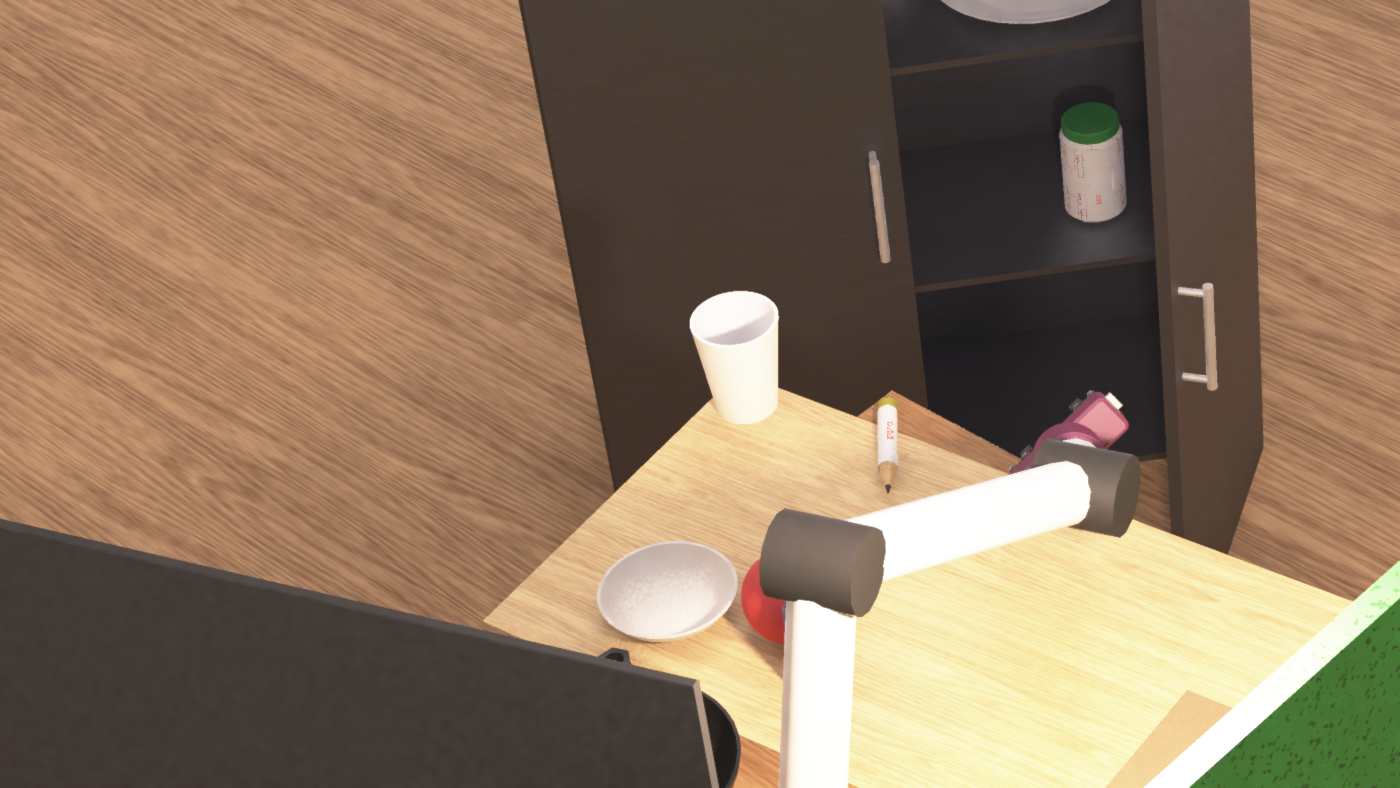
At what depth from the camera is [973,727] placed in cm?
268.4

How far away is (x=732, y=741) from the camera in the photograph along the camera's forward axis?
264.2cm

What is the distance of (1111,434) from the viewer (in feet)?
8.895

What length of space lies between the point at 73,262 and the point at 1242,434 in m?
1.659

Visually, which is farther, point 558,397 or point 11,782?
point 558,397

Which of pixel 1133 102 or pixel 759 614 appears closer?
pixel 759 614

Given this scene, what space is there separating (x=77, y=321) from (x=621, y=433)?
3.106 ft

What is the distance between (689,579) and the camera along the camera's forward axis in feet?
9.356

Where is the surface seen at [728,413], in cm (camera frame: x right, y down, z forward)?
(2.5, 1.7, 300.4)

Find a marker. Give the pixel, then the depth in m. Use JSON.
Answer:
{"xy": [887, 440], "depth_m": 2.938}

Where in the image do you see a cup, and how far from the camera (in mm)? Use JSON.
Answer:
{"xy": [739, 353], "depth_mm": 2942}

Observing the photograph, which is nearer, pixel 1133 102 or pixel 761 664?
pixel 761 664

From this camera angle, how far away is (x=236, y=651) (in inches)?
85.93

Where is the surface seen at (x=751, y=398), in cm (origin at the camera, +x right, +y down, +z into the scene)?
(4.6, 0.4, 298.4)

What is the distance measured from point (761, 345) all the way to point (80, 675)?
0.850 meters

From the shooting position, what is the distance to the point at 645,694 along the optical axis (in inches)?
79.93

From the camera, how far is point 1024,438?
13.214ft

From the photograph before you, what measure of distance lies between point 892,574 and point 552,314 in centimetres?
198.0

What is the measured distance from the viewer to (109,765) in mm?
2335
